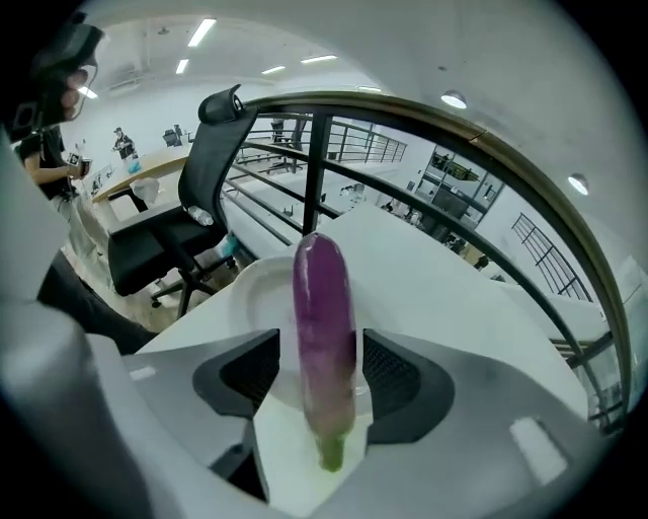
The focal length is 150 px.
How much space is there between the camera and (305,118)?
67.20 inches

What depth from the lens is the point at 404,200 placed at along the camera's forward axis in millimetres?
396

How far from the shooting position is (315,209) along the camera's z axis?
659 mm

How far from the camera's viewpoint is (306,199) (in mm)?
650

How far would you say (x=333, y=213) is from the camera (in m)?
0.615

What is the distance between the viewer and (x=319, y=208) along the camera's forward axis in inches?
25.48
